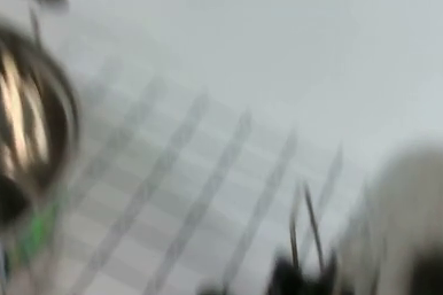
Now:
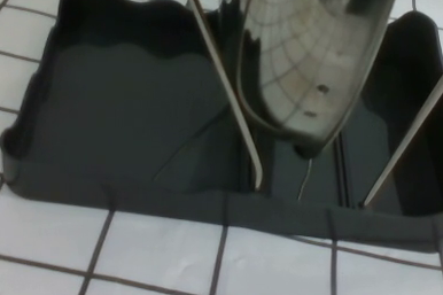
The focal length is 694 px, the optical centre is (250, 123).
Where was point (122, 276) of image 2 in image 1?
out of view
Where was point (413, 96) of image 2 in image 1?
out of view
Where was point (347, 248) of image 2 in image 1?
out of view
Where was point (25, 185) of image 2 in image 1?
out of view
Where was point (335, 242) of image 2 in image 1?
out of view
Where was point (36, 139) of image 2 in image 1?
out of view
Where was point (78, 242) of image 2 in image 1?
out of view
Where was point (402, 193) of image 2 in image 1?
out of view
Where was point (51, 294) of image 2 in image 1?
out of view
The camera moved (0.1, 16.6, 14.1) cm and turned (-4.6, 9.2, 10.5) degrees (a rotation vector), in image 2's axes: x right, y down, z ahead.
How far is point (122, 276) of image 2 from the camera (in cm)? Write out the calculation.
Same point in image 1: out of view, so can't triangulate
Estimated depth: about 27.5 cm
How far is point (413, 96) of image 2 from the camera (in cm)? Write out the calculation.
Same point in image 1: out of view, so can't triangulate
Estimated depth: about 39.2 cm
